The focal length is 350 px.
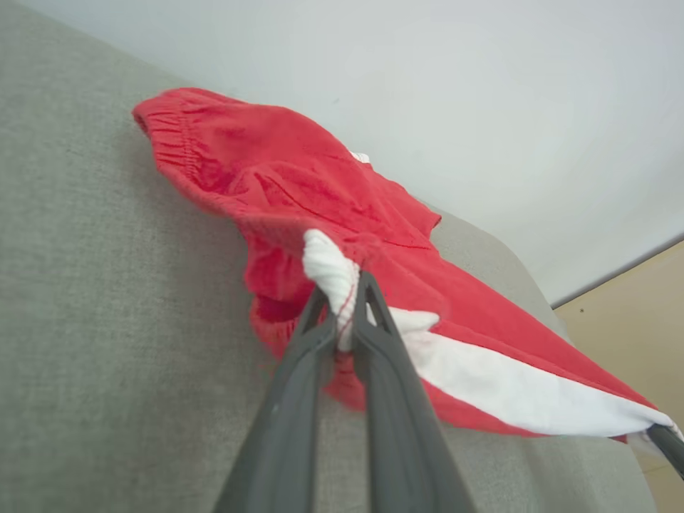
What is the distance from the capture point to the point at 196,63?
0.39 m

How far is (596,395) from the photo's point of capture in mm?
203

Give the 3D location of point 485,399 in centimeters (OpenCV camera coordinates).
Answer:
(7.3, 7.2, 18.0)

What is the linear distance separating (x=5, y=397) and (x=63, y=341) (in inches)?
0.86

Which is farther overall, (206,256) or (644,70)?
(644,70)

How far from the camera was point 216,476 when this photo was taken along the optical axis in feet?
0.41

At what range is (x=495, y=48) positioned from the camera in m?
0.47

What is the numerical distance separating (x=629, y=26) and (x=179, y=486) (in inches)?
26.77

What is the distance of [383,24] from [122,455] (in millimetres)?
472

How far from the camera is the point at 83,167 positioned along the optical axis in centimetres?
16.1

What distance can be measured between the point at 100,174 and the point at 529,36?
54.3 centimetres

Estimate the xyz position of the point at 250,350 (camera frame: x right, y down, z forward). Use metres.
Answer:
(-0.042, 0.043, 0.161)

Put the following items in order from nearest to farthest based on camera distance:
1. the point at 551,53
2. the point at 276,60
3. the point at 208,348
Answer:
the point at 208,348 → the point at 276,60 → the point at 551,53

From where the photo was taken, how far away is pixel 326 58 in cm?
42.6

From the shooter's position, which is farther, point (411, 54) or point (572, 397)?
point (411, 54)

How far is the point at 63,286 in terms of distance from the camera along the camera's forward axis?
127 millimetres

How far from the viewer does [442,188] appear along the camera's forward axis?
676 millimetres

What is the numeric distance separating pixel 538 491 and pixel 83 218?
32.3 centimetres

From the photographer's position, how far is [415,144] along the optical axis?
0.58 metres

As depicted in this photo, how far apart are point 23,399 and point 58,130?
13.0 centimetres

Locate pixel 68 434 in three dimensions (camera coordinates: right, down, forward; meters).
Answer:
(-0.084, 0.055, 0.105)

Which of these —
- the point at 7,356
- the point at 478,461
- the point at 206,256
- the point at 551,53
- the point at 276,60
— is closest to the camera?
the point at 7,356

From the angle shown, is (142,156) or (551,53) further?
(551,53)
